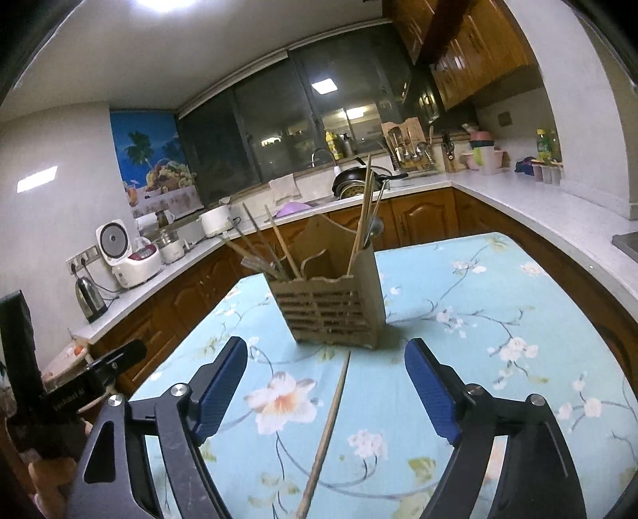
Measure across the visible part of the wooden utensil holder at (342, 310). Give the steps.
Real size: about 17.5 cm
Edges: (322, 342), (335, 223)
Size in pixels = sqrt((335 - 322)^2 + (342 - 223)^2) = 120 px
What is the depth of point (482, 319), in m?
0.292
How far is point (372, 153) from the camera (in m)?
1.596
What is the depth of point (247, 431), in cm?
24.6
